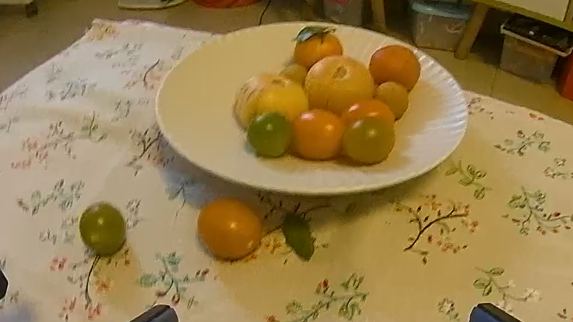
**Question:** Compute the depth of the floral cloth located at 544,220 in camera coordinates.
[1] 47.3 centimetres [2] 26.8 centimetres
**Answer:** [2] 26.8 centimetres

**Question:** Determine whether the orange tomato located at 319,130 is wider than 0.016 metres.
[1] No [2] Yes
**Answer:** [2] Yes

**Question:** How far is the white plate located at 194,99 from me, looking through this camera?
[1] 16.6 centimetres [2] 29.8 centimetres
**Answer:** [2] 29.8 centimetres

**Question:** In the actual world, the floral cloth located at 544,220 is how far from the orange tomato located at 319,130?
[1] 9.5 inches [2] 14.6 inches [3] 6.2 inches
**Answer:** [3] 6.2 inches

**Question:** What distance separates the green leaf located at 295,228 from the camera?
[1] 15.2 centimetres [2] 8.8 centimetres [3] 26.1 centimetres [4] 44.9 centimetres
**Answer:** [3] 26.1 centimetres

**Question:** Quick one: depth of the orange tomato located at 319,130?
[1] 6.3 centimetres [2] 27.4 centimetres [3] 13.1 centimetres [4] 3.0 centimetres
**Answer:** [2] 27.4 centimetres

